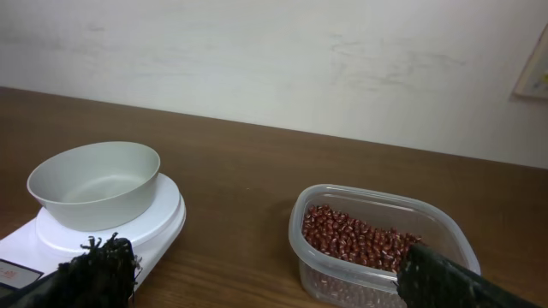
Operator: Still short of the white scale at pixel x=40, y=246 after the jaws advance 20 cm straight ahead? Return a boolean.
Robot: False
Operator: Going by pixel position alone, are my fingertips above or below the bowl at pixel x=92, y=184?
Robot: Below.
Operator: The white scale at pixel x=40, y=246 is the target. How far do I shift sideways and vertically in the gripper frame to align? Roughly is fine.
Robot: 23 cm left, 13 cm down.
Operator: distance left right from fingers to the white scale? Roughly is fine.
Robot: 23 cm left.
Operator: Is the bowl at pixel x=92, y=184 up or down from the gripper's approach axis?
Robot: Down.
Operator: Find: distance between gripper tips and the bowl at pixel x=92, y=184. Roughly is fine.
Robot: 32 cm.
